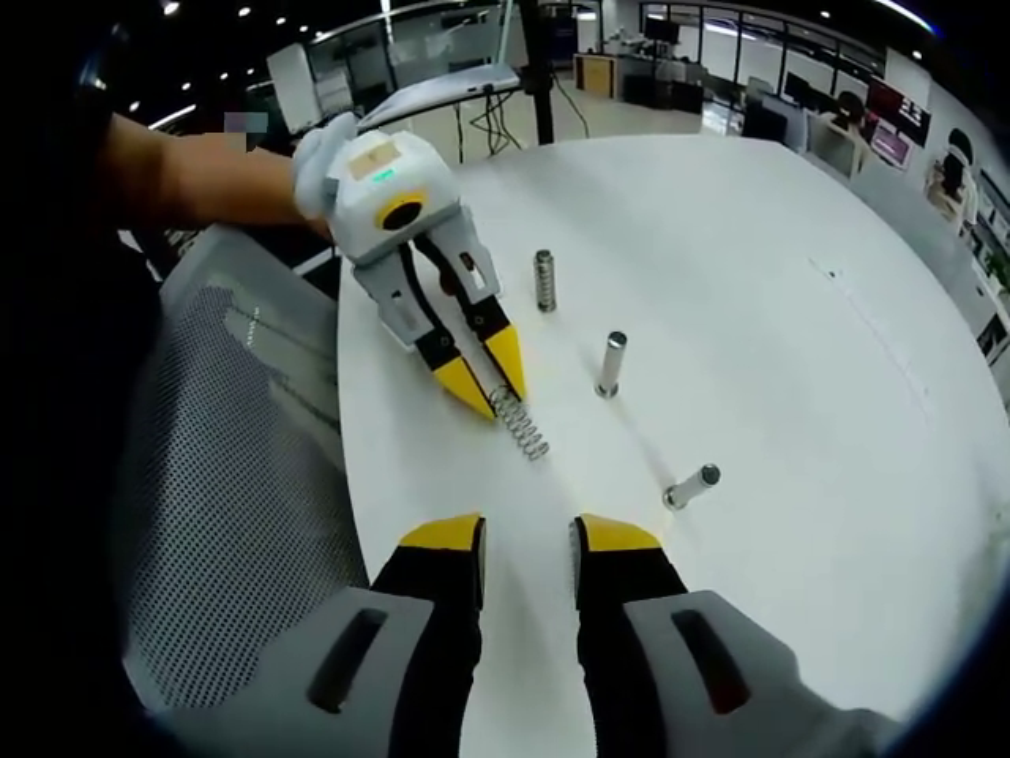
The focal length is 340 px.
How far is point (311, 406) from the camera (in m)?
0.256
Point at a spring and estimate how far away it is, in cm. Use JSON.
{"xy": [507, 406], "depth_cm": 23.1}
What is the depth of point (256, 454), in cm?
18.1
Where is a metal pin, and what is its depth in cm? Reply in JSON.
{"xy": [616, 343], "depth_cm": 18.7}
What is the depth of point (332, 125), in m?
0.116
